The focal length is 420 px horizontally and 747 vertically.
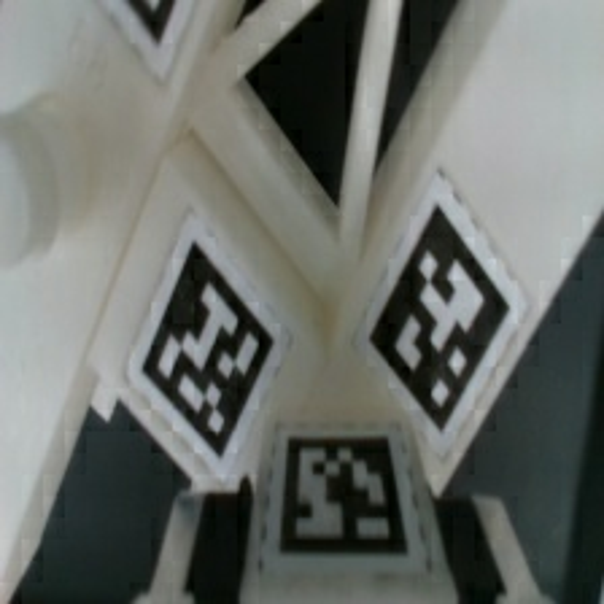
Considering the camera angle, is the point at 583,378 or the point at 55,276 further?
the point at 583,378

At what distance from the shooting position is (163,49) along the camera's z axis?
0.283 ft

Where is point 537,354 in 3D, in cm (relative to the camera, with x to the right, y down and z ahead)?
(9.9, 1.4, 18.2)

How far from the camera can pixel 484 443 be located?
19.0 cm

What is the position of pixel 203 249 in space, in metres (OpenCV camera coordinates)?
(-0.022, -0.006, 0.093)

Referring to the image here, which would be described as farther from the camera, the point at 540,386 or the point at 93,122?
the point at 540,386

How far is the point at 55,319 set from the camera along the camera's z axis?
0.095 metres

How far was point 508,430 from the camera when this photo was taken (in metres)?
0.189

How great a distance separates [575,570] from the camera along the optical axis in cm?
20.6

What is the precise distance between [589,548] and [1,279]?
0.789 feet

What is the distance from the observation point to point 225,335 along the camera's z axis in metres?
0.096

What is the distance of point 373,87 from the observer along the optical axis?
9.5 centimetres

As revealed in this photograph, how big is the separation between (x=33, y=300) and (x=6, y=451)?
0.024m

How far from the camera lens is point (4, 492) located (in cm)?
10.3

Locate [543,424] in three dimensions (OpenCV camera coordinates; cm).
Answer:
(10.5, 3.2, 18.9)

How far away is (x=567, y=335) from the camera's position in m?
0.181

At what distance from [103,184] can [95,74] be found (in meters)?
0.013

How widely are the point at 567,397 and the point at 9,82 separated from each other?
208mm

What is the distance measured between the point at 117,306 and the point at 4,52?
0.036 meters

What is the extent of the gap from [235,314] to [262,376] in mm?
10

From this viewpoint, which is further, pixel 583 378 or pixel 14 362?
pixel 583 378
